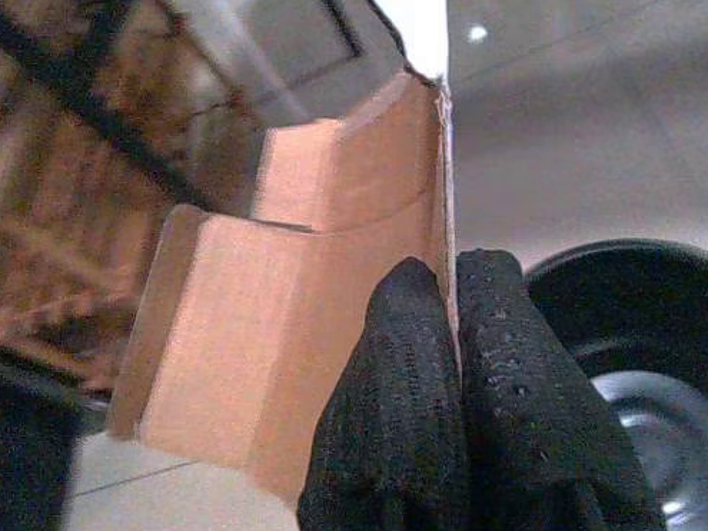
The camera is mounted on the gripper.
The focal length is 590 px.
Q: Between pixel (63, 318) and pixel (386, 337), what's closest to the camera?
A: pixel (386, 337)
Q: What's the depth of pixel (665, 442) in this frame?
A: 60.9 cm
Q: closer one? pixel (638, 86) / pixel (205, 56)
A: pixel (638, 86)
